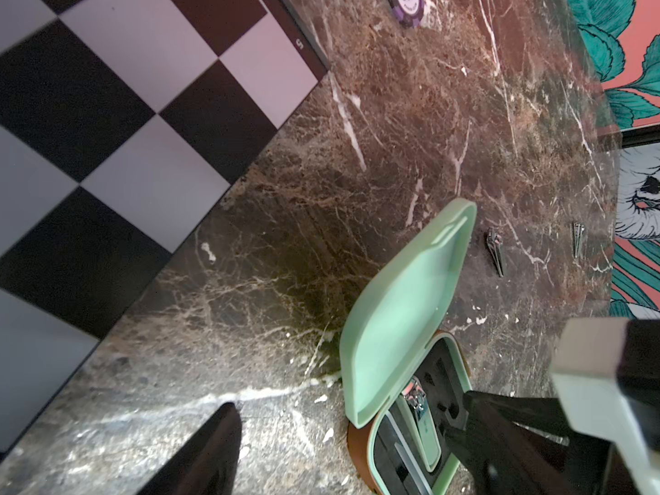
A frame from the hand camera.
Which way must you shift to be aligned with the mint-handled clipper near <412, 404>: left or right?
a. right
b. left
a
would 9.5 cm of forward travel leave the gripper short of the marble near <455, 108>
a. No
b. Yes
b
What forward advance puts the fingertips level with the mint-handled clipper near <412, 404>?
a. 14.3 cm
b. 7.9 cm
b
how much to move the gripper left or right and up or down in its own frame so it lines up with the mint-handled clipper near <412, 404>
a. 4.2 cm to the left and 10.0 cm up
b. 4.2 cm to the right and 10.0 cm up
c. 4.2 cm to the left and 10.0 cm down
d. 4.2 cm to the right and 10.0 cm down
d
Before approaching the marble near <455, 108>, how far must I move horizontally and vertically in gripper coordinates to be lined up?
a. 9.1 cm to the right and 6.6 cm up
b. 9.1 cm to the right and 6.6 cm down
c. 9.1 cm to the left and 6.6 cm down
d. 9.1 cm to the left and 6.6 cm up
a
